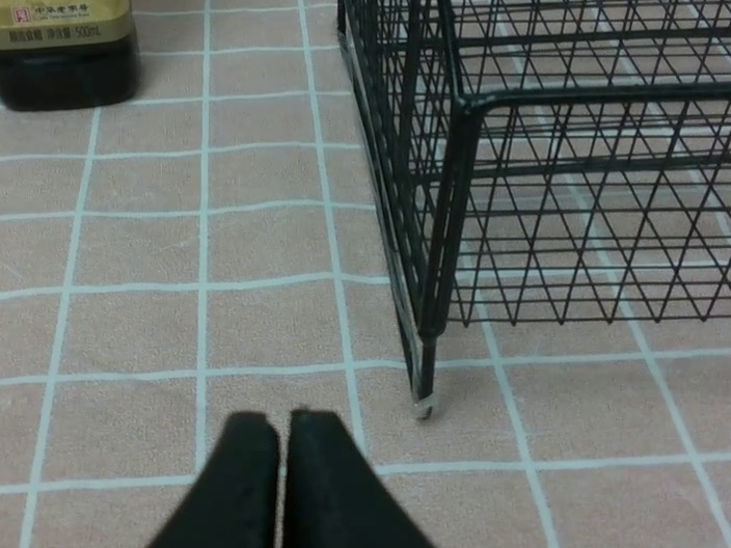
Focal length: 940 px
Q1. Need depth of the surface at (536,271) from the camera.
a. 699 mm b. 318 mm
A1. b. 318 mm

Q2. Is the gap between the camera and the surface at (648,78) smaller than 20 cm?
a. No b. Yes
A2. a. No

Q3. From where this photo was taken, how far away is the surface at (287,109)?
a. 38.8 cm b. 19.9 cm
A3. a. 38.8 cm

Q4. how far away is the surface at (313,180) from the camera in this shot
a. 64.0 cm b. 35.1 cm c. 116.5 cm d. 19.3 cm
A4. b. 35.1 cm

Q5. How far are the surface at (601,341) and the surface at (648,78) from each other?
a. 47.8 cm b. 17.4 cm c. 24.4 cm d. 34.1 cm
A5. b. 17.4 cm

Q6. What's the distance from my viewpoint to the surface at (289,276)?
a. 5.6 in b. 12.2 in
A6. b. 12.2 in

